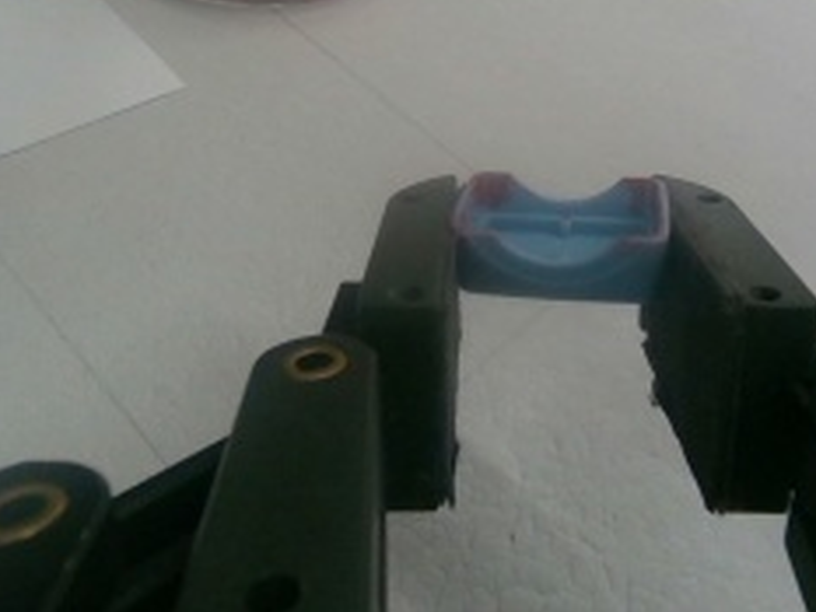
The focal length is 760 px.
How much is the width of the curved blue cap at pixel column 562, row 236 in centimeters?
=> approx. 1.0 cm
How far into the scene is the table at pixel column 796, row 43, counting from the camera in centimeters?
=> approx. 26.1 cm
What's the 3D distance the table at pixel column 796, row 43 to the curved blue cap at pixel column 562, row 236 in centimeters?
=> approx. 21.3 cm
